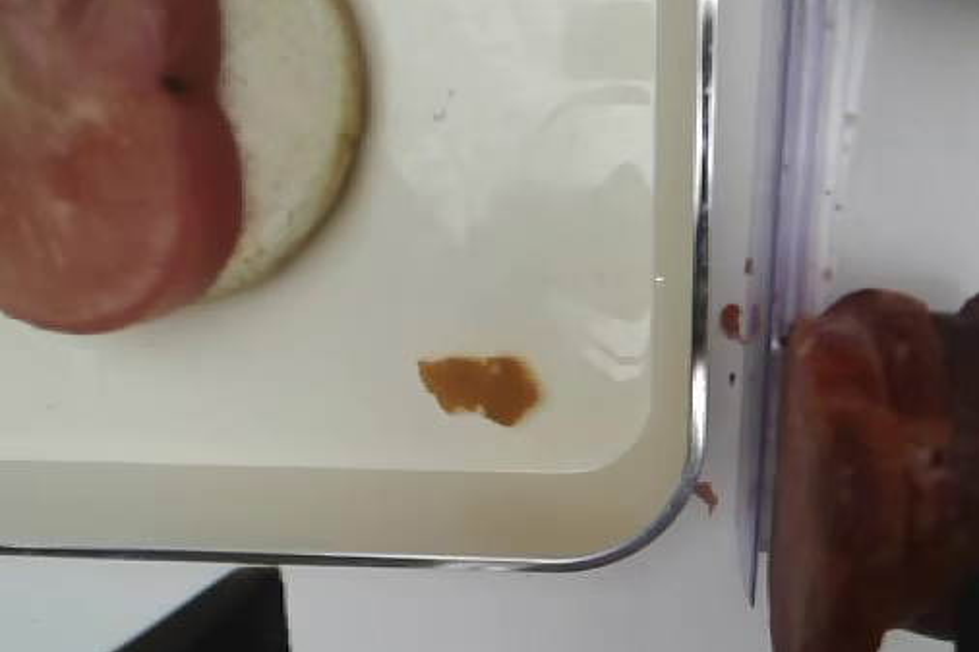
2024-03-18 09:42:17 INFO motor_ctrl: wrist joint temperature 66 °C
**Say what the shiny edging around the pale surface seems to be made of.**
Metal

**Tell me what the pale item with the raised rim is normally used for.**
Holding or carrying things

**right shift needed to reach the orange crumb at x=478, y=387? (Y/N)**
N

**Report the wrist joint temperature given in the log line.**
The wrist joint temperature is 66 °C.

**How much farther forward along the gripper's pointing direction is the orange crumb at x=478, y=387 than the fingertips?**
0.090 m

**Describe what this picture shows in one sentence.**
A close view of the corner of a pale, metal-rimmed tray with a ragged orange-brown scrap on it, a pinkish rounded item at the upper left, and a dark reddish-brown item beside a clear panel on the right.

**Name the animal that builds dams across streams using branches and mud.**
The beaver

